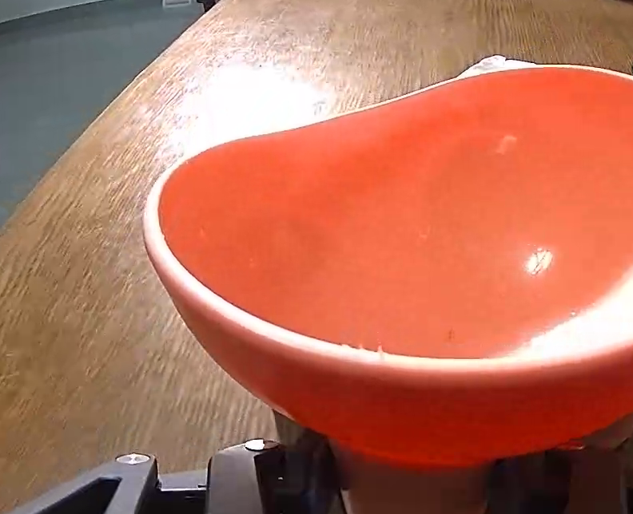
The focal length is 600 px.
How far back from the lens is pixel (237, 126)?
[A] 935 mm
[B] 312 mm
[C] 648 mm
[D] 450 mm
[B] 312 mm

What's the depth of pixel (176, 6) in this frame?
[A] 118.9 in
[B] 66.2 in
[A] 118.9 in

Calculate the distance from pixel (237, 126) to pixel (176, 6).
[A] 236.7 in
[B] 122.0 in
[B] 122.0 in

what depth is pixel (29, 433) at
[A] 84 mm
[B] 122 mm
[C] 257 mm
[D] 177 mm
[D] 177 mm

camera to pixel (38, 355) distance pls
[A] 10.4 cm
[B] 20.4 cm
[B] 20.4 cm

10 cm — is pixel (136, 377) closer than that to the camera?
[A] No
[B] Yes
[A] No

